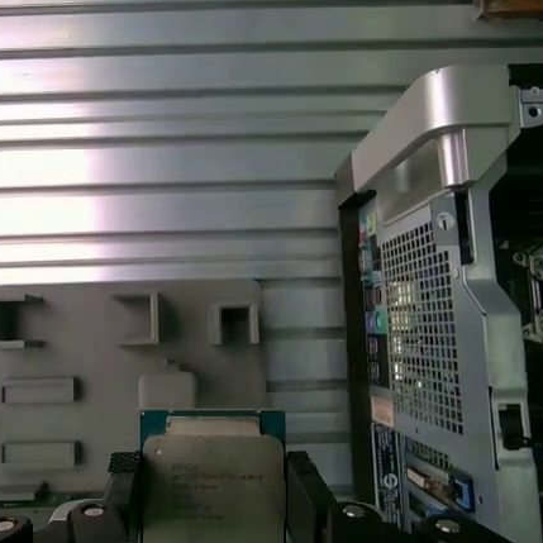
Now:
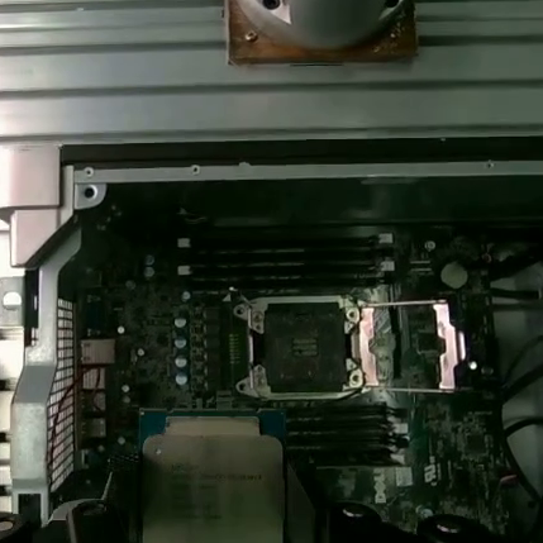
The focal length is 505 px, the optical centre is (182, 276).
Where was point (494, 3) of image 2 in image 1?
out of view
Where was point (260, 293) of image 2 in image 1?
[537, 240]
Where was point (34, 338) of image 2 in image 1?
[470, 257]
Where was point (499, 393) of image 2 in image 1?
out of view
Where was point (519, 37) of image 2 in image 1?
out of view
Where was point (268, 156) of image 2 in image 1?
out of view
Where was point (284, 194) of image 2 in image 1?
out of view
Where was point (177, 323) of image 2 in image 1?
hidden
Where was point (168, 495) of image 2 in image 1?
moved
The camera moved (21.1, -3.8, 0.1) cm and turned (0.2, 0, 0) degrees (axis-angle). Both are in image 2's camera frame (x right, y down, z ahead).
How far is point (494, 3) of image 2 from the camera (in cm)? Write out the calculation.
Match in image 1: out of view, so can't triangulate
Estimated depth ≈ 42.7 cm
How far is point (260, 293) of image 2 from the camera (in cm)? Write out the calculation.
Match in image 1: (537, 240)
Lens distortion: small
Without the rotation = (537, 240) rotated by (-0.2, 0, 0) degrees = (537, 242)
Parallax in x = 537 − 260 = 277 px
Pixels from centre = 537 − 182 = 355 px
Depth = (focal length × move right − pixels from centre × move ahead) / parallax = (505 × 21.1 − 355 × 0.1) / 277 = (10655.5 − 35.5) / 277 = 10620 / 277 = 38.3 cm
